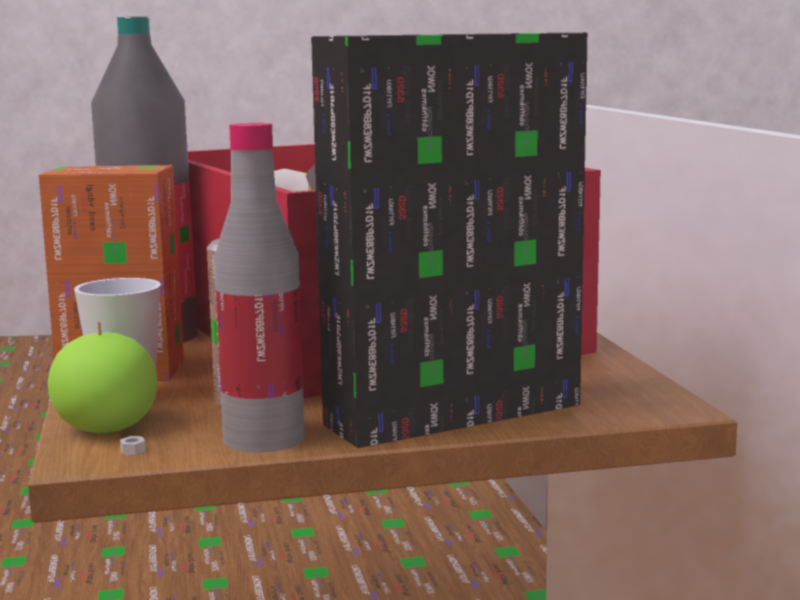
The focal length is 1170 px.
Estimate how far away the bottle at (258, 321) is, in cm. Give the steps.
Actual span: about 23.2 cm
Edge pixels: (251, 123), (263, 451)
Apparent span = sqrt((263 - 251)^2 + (451 - 123)^2) = 328 px
Depth = focal length * actual span / apparent span = 1170 * 23.2 / 328 = 82.8 cm
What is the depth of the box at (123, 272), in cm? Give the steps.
Actual span: about 11.1 cm
Edge pixels: (47, 277), (178, 269)
Apparent span = sqrt((178 - 47)^2 + (277 - 269)^2) = 131 px
Depth = focal length * actual span / apparent span = 1170 * 11.1 / 131 = 99.1 cm
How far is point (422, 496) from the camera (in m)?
2.459
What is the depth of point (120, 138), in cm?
108.3
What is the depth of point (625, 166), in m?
1.489
